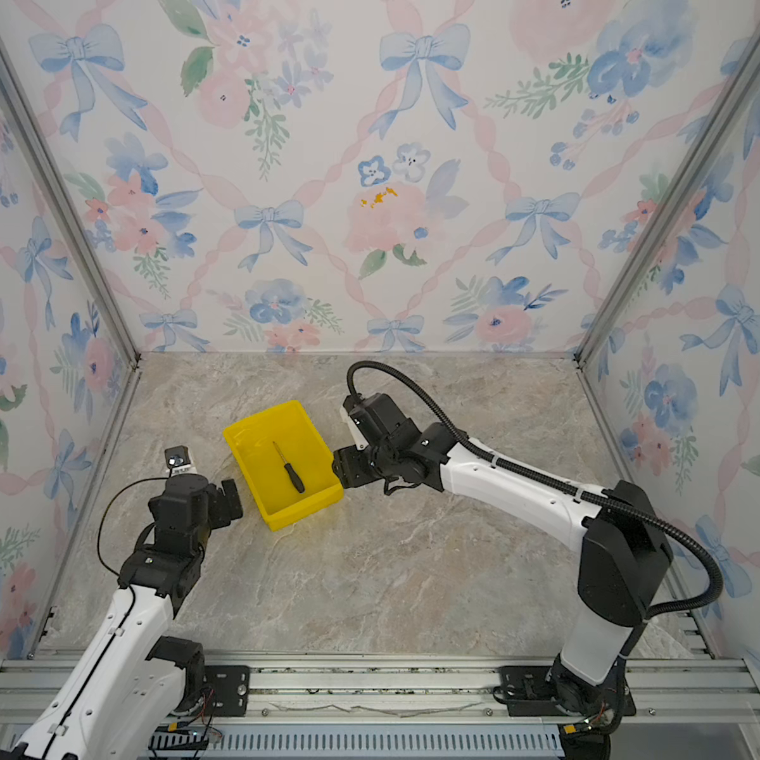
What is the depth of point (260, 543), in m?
0.915
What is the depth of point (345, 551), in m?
0.903
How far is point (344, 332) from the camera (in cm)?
121.4
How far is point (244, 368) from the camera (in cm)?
120.0
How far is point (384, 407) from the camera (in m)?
0.662
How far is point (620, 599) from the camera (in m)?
0.469
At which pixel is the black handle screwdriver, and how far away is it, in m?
(297, 481), 0.977 m
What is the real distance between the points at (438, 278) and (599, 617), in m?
0.779
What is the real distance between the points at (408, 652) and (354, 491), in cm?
31.1
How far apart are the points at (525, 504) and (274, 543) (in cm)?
52.9
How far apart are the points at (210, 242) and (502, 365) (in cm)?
76.5
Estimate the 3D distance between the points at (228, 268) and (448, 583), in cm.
80.4
